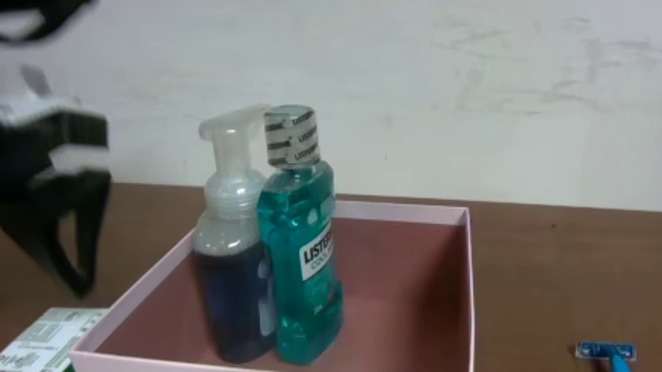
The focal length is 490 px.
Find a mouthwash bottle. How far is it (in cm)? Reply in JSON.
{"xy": [296, 198], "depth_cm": 30.0}
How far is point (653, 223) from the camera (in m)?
0.58
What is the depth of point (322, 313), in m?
0.35
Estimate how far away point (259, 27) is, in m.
0.56
